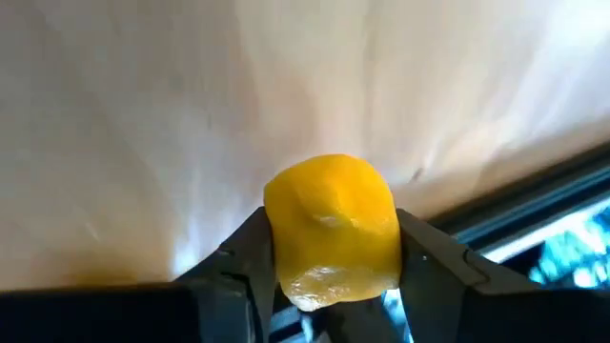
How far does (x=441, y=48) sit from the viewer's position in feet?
0.435

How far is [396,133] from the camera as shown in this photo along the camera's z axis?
0.157 meters

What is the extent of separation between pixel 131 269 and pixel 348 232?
120 mm

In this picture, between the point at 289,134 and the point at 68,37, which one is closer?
the point at 68,37

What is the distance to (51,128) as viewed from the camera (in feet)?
0.311

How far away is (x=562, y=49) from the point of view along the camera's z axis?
164 mm

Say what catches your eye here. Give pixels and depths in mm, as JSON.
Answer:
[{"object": "yellow lemon", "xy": [333, 229], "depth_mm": 81}]

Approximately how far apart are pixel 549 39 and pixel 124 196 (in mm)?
212

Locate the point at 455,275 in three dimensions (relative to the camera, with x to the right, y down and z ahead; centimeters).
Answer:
(3.0, 2.1, 6.2)

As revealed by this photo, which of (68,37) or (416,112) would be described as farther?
(416,112)

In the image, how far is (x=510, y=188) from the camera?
25.3 cm

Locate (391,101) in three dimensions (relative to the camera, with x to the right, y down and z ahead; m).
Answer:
(0.039, -0.032, 0.141)

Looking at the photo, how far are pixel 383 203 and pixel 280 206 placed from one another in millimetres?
29

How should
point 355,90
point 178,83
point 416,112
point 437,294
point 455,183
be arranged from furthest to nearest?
point 455,183 → point 416,112 → point 355,90 → point 178,83 → point 437,294

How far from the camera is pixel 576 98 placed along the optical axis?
20.2 centimetres

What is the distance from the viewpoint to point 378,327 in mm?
176

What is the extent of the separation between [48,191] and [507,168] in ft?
0.883

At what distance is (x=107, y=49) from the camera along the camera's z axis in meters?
0.087
